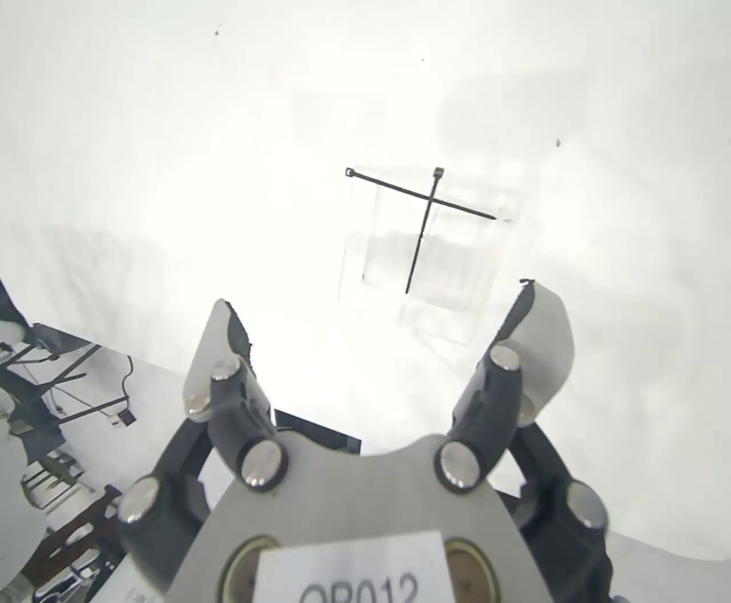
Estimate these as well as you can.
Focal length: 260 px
Distance of the surface at column 296, row 273 from the lens?
(A) 0.061 m (B) 0.120 m (C) 0.235 m (D) 0.031 m
(C) 0.235 m
How far into the scene is the surface at column 278, row 68, counting from the camera?
(A) 0.316 m (B) 0.176 m
(B) 0.176 m
between the surface at column 583, row 527 and the surface at column 441, row 91 which is further from camera
(A) the surface at column 441, row 91 (B) the surface at column 583, row 527
(A) the surface at column 441, row 91
Say the depth of the surface at column 93, row 117.
(A) 0.390 m (B) 0.160 m (C) 0.250 m (D) 0.608 m
(C) 0.250 m
camera to the surface at column 132, row 134 distance pls
(A) 0.242 m (B) 0.158 m (C) 0.103 m
(A) 0.242 m
